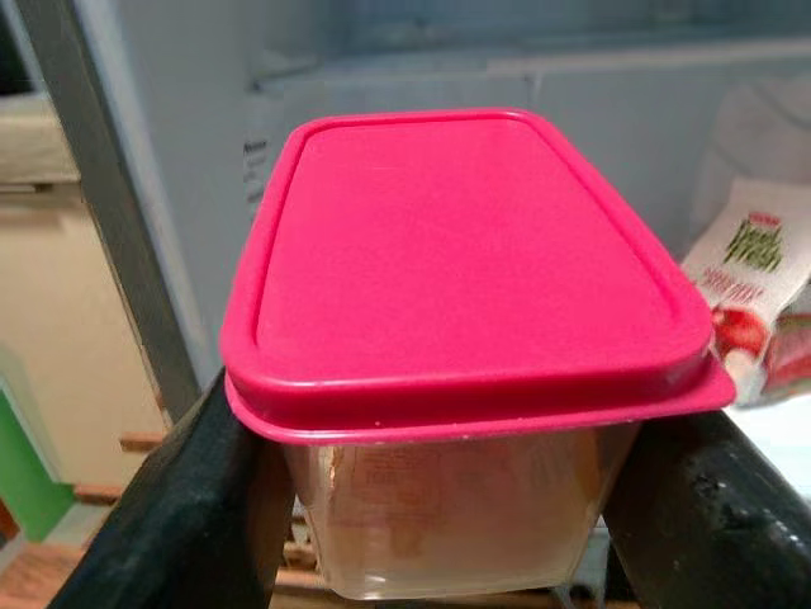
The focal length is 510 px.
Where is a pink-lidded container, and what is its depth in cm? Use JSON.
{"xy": [458, 326], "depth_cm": 6.3}
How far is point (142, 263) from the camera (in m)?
0.23
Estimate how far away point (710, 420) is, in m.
0.07
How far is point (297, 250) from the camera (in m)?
0.08
